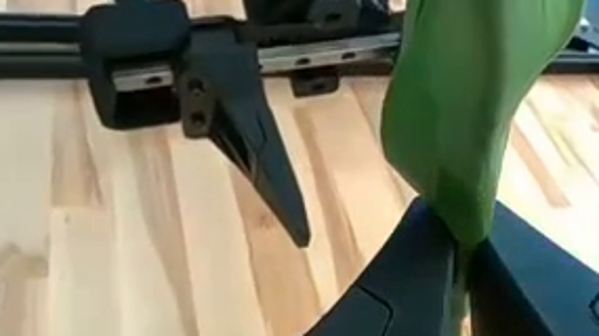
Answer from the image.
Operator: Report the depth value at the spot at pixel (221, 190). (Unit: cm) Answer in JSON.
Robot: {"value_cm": 56.8}
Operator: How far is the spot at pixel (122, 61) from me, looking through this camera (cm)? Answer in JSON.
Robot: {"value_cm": 25.7}
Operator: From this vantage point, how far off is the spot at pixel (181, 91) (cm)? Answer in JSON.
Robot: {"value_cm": 26.1}
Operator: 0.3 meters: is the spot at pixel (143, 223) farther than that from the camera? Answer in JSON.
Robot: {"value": true}
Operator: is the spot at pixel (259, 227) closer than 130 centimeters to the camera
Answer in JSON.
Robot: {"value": true}
